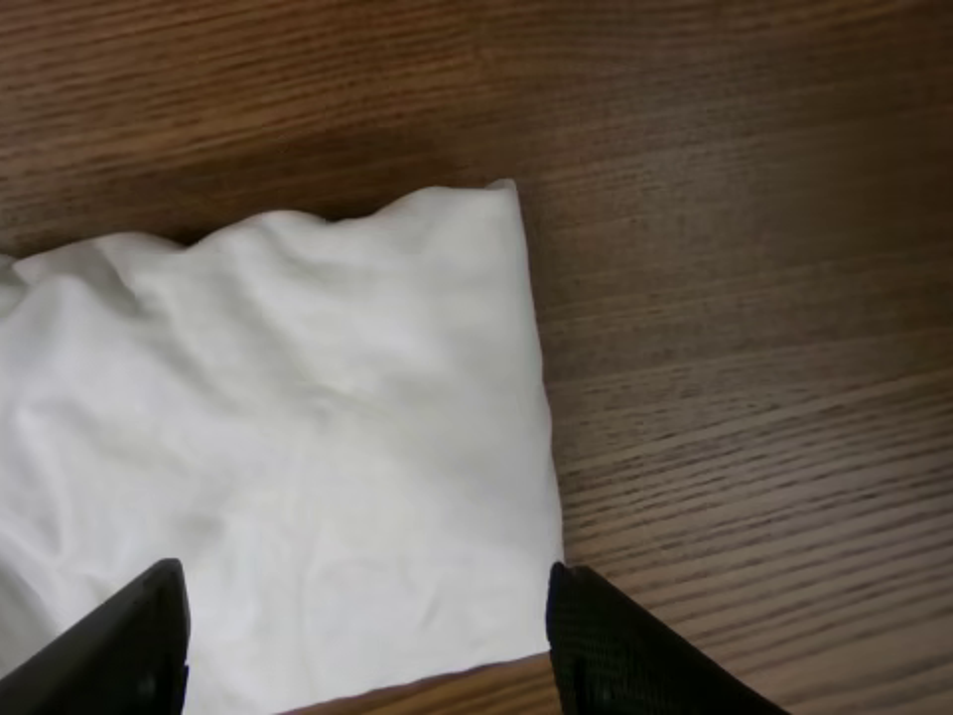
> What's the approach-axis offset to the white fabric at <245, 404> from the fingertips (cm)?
That'd be 9.2 cm.
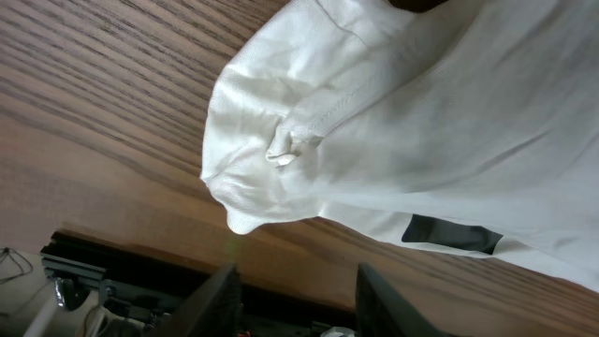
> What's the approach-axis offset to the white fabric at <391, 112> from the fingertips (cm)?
That'd be 6.0 cm.
